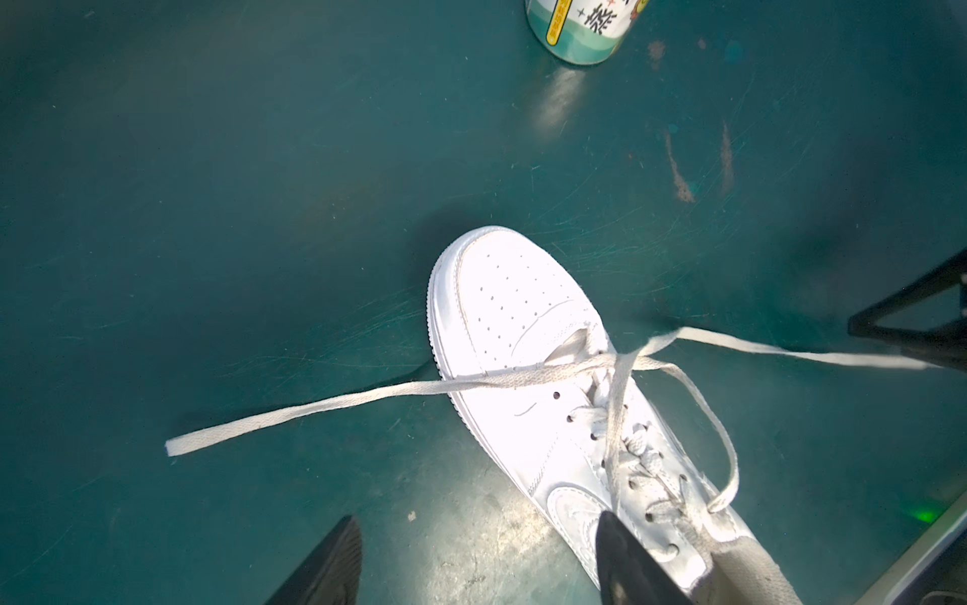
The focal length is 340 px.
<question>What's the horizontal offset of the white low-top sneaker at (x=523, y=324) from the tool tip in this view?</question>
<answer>Estimate: 27 mm to the right.</answer>
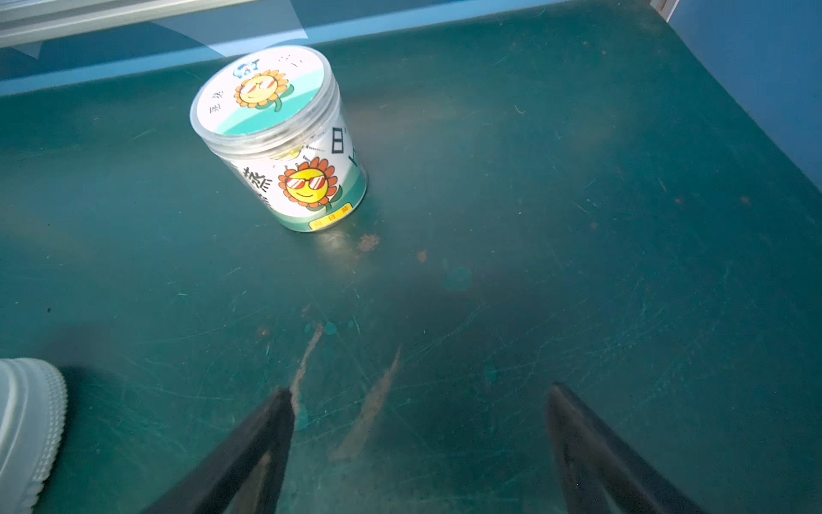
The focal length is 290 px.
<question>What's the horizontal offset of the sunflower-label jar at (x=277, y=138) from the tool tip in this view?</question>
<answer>Estimate: 71 mm to the left.</answer>
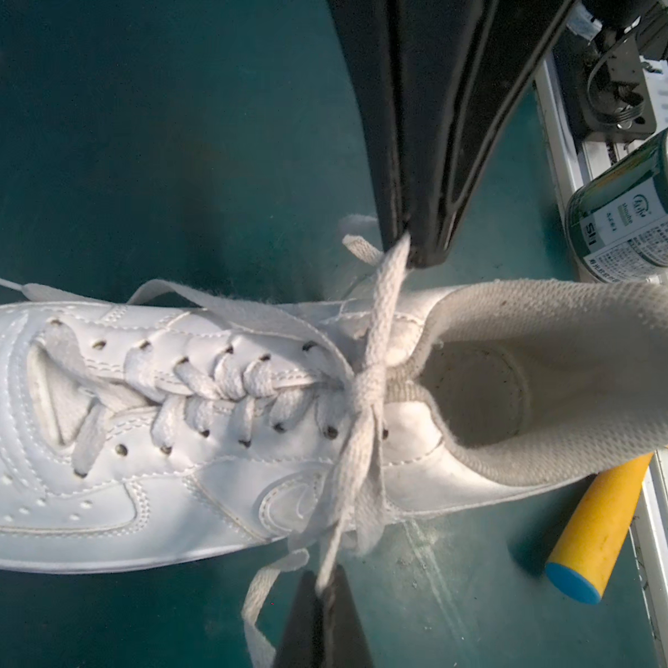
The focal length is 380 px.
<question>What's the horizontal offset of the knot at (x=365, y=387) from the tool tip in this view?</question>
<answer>Estimate: 11 mm to the right.</answer>
